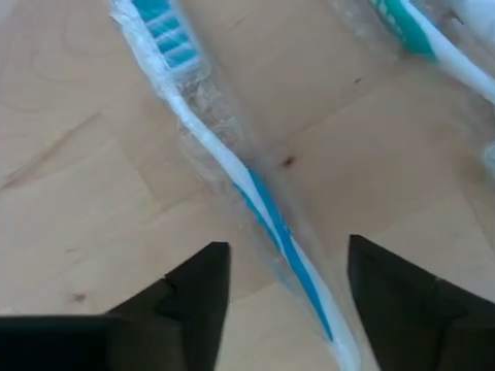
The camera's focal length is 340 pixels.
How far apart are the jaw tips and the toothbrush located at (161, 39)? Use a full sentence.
The gap from the gripper tips to the toothbrush located at (161, 39) is around 7.7cm.
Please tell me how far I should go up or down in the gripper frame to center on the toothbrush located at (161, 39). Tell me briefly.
Go 6.4cm up.
